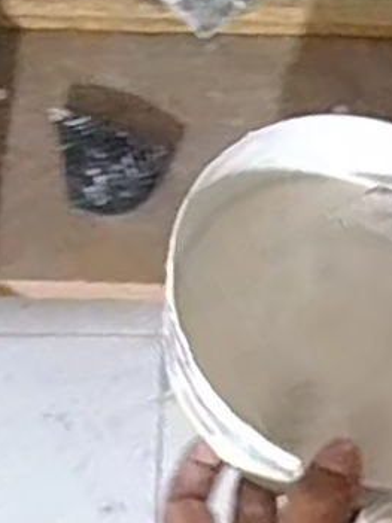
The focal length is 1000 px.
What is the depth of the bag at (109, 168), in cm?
61.6
